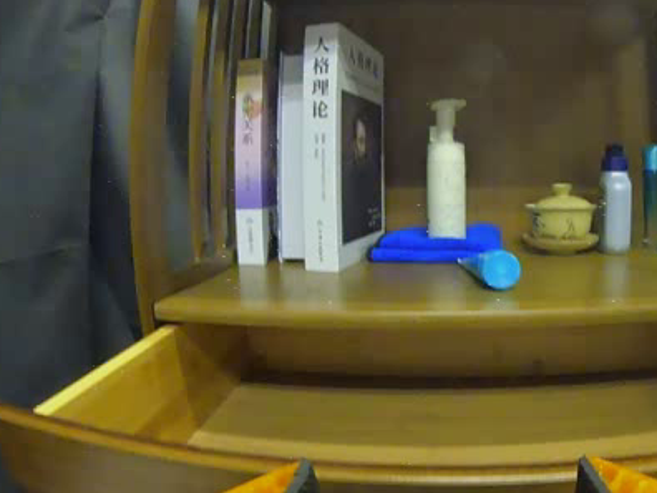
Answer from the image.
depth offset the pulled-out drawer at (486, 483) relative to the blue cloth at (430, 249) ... -39.4 cm.
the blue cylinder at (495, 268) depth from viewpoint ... 41.3 cm.
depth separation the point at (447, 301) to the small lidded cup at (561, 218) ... 15.6 cm.
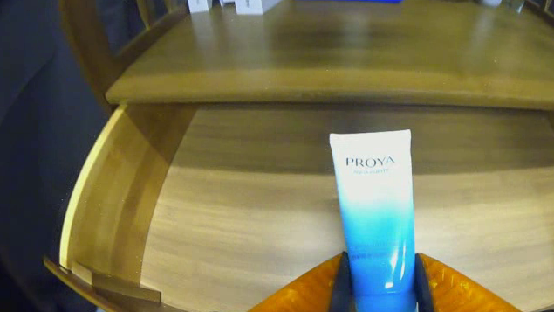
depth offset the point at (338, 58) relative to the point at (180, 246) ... -4.3 cm.
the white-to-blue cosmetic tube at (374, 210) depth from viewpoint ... 12.6 cm.
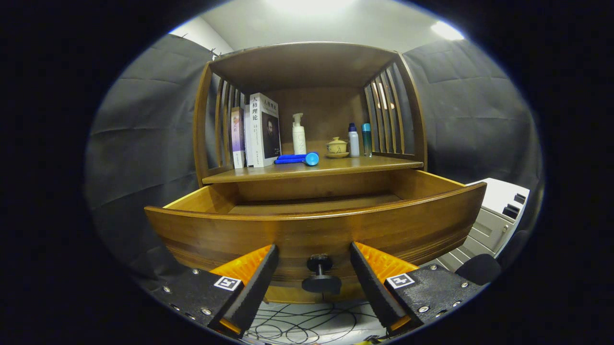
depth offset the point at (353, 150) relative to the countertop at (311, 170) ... 21.9 cm.
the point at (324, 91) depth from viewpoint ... 59.3 cm.
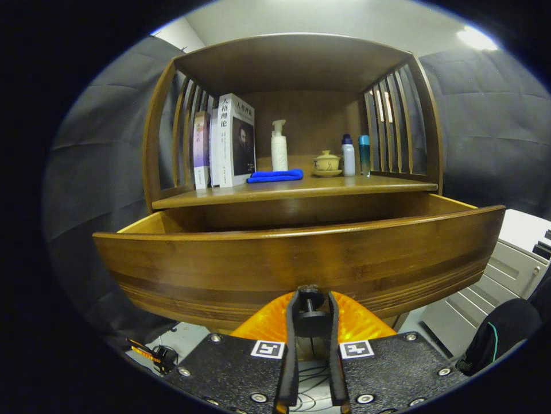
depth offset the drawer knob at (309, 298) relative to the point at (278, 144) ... -36.8 cm.
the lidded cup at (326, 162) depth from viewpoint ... 47.8 cm.
